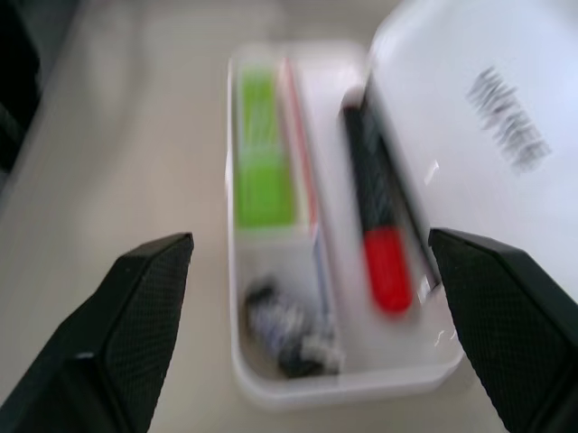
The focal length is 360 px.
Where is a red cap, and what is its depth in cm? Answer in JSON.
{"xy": [382, 243], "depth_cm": 16.6}
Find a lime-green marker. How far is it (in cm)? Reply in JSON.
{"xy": [264, 191], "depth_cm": 19.2}
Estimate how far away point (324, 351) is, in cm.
14.9
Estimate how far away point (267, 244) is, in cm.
17.8
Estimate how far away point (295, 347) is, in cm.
14.8
